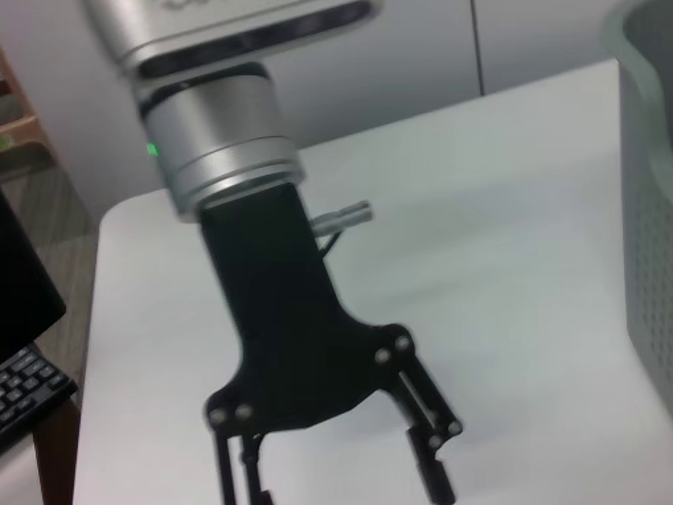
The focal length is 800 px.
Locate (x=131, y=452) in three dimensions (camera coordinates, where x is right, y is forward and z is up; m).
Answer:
(-0.119, 0.476, -0.117)

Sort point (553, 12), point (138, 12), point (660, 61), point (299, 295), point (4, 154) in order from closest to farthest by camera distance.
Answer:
point (138, 12), point (299, 295), point (660, 61), point (553, 12), point (4, 154)

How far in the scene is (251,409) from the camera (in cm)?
30.3

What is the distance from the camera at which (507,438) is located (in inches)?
16.58

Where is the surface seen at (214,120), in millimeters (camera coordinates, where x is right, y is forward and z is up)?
(-42, 284, 46)

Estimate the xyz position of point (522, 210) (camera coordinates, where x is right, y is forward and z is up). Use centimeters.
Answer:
(13.3, 56.6, 3.0)

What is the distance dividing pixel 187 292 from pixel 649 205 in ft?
1.117

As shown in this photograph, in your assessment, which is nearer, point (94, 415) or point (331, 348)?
point (331, 348)

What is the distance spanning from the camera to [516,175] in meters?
0.601

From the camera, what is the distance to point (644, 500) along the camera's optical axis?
1.235ft

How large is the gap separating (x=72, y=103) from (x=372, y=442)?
1.386 ft

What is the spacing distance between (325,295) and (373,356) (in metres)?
0.031

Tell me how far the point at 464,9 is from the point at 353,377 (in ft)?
1.576

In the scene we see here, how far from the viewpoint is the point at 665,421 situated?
1.335 ft

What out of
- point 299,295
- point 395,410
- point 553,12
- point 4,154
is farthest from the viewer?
point 4,154

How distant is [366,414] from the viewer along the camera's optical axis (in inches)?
17.98

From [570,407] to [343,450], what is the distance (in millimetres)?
126

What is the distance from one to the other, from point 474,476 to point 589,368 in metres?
0.094

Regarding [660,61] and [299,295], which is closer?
[299,295]

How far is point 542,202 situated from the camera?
1.862 feet

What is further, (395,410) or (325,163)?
(325,163)

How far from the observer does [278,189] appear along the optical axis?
292mm

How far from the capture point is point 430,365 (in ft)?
1.555
